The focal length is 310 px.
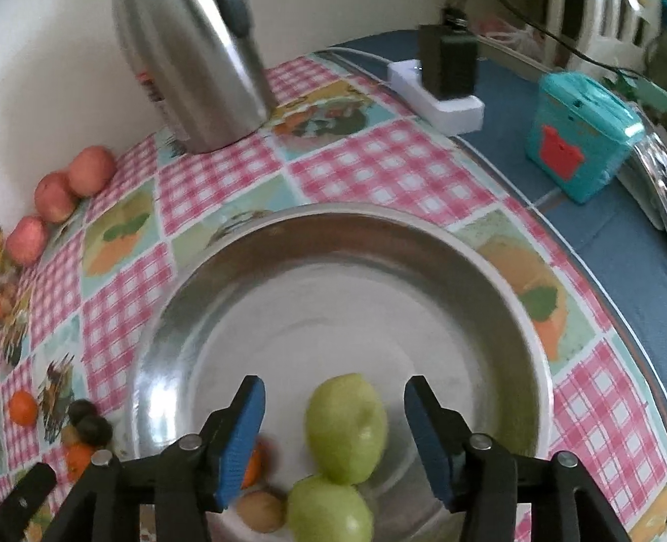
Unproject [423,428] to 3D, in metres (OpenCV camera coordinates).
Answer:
(0.029, 0.049, 0.086)

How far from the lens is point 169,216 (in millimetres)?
256

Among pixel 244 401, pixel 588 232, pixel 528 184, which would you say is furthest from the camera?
pixel 528 184

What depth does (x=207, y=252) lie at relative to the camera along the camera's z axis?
0.18 metres

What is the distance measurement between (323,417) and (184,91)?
0.963 ft

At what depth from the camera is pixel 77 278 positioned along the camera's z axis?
0.828 feet

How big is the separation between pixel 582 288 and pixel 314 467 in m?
0.20

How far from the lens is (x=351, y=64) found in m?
0.34

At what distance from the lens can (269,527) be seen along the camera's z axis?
0.11m

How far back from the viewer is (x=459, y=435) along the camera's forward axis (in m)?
0.07

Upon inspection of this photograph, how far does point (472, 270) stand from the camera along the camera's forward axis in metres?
0.15

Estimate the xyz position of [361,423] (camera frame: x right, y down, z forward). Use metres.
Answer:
(0.012, 0.065, 0.121)

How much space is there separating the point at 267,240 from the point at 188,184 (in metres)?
0.15

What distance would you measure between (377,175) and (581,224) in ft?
0.55

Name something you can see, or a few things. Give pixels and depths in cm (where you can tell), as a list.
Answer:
- small brown fruit [260, 511]: 11.8 cm
- steel bowl [501, 279]: 14.1 cm
- part-hidden orange [252, 464]

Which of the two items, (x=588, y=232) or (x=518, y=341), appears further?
(x=588, y=232)

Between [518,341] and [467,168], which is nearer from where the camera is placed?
[518,341]

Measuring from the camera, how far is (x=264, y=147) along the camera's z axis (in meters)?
0.28
